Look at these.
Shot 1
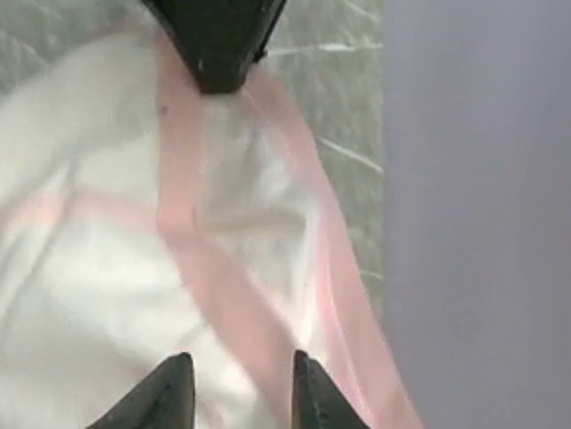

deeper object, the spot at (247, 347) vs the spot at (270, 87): the spot at (270, 87)
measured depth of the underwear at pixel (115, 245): 20.6 cm
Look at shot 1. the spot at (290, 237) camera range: 20.8 cm
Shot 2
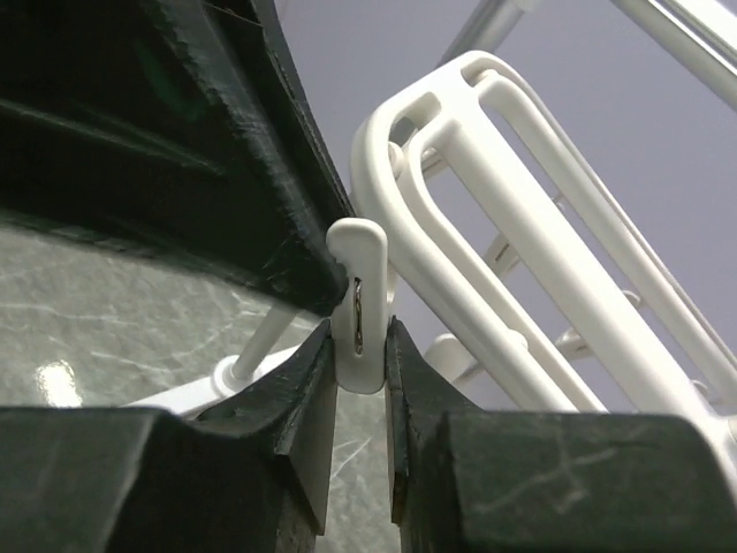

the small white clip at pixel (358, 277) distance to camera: 11.4 cm
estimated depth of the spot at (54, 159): 9.3 cm
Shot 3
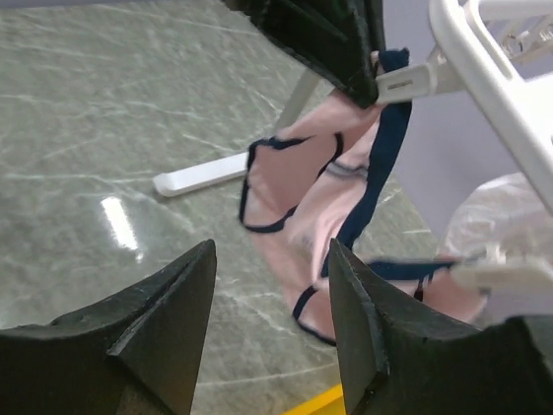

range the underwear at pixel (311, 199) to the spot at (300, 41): 9.3 cm
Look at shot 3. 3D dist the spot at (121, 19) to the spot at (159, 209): 38.9 cm
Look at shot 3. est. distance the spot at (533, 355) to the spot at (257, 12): 22.8 cm
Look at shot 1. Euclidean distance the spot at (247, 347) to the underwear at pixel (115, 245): 4.6 cm
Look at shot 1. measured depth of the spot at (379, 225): 59.0 cm
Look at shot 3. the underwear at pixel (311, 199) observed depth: 23.6 cm
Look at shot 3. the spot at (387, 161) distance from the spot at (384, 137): 1.3 cm
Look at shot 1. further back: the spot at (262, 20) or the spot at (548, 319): the spot at (548, 319)
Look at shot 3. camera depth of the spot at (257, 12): 22.0 cm
